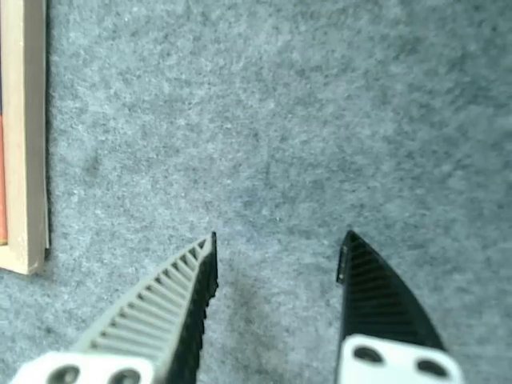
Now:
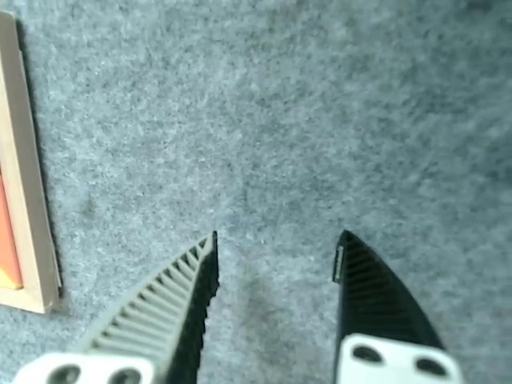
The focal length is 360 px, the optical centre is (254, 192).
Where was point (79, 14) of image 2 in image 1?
out of view
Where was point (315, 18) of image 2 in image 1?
out of view
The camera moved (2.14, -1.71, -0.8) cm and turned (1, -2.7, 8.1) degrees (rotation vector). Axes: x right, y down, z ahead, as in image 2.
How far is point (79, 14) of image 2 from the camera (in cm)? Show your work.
Same point in image 1: out of view, so can't triangulate
Depth by eye ≈ 17.2 cm
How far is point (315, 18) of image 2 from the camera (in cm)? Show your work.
Same point in image 1: out of view, so can't triangulate
Depth by eye ≈ 14.6 cm
